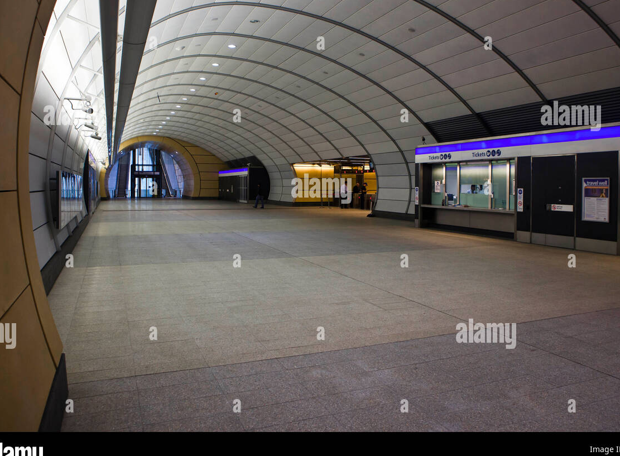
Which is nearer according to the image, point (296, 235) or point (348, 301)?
point (348, 301)

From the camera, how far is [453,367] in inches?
190

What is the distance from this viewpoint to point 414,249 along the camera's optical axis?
46.2ft

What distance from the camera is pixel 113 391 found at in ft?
14.0

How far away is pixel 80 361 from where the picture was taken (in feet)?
16.5

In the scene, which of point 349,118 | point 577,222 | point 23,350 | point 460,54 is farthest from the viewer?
point 349,118

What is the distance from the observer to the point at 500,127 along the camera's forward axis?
19181mm

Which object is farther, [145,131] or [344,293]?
[145,131]

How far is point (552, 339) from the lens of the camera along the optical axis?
5674 mm

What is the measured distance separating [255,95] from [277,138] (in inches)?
363

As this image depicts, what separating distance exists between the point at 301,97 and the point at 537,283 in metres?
20.7

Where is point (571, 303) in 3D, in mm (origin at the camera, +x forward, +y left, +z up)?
(7411, -4086, -1183)

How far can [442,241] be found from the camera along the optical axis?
16.2 m

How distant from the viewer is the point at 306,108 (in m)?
28.9

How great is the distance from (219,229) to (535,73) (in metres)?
13.2

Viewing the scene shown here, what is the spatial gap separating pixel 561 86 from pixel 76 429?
16.4 m

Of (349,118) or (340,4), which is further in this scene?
(349,118)

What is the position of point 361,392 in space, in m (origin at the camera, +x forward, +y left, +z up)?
(4.23, -0.45, -1.44)

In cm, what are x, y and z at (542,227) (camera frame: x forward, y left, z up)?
(1498, -735, 2)

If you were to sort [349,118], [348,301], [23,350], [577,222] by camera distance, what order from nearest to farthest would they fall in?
1. [23,350]
2. [348,301]
3. [577,222]
4. [349,118]

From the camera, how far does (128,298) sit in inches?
313

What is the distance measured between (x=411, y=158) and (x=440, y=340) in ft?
70.1
